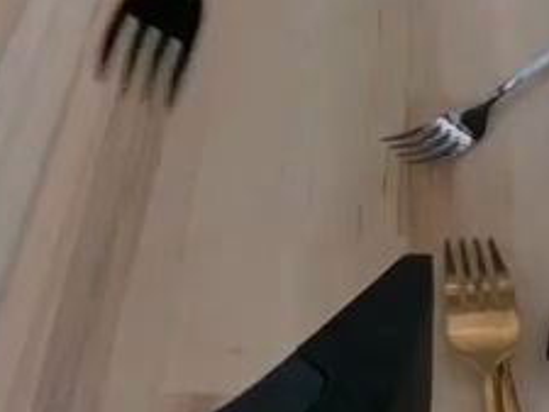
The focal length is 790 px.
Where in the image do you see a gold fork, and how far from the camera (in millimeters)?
(481,310), 285 millimeters

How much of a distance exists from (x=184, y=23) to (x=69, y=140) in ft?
0.489

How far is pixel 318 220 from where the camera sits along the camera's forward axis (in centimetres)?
33.8

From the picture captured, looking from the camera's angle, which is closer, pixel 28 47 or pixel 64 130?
pixel 64 130

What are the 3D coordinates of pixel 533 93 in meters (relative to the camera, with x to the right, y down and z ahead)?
(0.121, -0.053, 0.355)

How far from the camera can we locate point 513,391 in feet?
0.923

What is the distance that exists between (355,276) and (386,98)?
9.3 centimetres

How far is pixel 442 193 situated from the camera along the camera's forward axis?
335 millimetres

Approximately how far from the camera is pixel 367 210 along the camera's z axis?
0.337m

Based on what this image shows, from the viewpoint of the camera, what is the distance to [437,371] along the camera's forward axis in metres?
0.294

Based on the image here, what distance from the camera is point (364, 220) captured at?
33.4 centimetres

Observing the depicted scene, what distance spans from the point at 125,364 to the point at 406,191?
13.0 cm

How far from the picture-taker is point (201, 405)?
0.306m

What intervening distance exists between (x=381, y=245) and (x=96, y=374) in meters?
0.119

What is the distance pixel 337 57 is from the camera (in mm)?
386

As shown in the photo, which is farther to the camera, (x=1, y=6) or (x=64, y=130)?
(x=1, y=6)

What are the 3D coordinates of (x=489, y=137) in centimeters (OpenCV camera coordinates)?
(9.6, -3.1, 34.5)

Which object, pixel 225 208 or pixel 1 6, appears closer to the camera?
pixel 225 208
